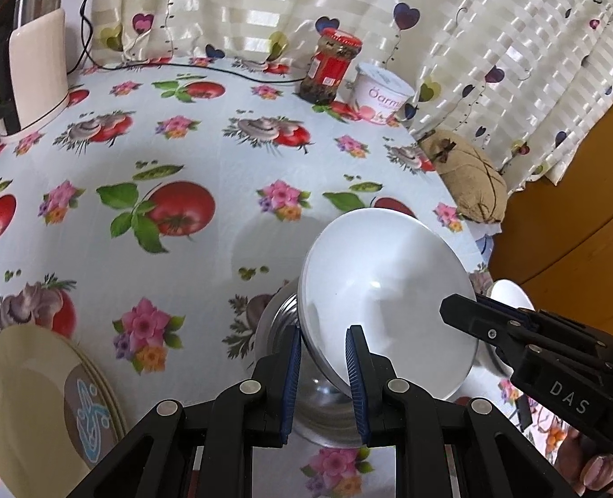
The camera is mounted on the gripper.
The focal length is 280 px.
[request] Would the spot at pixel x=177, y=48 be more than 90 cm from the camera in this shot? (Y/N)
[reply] N
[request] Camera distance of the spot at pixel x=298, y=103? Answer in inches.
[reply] 16.2 in
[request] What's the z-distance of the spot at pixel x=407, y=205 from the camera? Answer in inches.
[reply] 13.6 in
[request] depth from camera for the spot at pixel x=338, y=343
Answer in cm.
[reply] 14.1 cm
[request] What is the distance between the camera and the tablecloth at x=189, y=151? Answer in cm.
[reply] 27.7 cm
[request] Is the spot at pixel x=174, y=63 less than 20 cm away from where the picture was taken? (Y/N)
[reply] N
